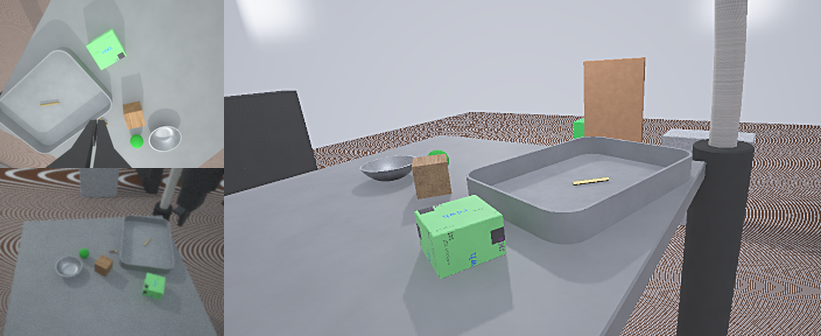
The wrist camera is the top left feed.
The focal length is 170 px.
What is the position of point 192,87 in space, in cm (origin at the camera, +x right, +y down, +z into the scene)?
(21.8, 0.9, 45.2)

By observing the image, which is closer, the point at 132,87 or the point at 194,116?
the point at 132,87

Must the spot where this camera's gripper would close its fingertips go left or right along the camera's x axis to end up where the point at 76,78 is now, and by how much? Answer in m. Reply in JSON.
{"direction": "left", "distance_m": 0.082}

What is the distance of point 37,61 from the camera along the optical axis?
428mm

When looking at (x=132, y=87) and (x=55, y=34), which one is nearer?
(x=55, y=34)

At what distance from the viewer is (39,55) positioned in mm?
422

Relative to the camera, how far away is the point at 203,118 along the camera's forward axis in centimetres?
49.1

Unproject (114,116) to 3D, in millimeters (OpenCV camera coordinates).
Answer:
(9, 93, 490)

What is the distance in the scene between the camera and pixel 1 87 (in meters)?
1.294

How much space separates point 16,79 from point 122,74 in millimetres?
285

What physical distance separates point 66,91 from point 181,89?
1.025ft

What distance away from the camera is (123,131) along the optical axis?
51.2cm

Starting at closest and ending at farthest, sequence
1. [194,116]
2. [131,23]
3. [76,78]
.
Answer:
[131,23] < [76,78] < [194,116]

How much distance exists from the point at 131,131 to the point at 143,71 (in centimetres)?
19.2

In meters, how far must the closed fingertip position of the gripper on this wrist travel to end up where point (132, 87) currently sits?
0.336

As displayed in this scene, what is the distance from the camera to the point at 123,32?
398 millimetres

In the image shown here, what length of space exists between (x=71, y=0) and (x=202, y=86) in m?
0.392

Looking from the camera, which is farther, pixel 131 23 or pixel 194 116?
pixel 194 116

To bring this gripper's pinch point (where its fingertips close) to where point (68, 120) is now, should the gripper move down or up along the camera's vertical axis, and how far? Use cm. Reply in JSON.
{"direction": "down", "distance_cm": 7.9}

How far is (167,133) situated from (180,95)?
5.12 inches

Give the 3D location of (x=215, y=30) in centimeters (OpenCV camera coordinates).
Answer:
(24.2, -12.6, 39.4)

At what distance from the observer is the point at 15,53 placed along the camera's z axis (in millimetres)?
1190

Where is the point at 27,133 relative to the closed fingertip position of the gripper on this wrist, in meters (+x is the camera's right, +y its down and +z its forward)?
(-0.244, 0.119, 0.384)

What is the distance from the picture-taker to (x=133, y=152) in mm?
544

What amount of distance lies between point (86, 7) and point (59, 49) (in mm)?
112

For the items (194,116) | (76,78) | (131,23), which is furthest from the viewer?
(194,116)

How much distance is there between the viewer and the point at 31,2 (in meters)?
1.060
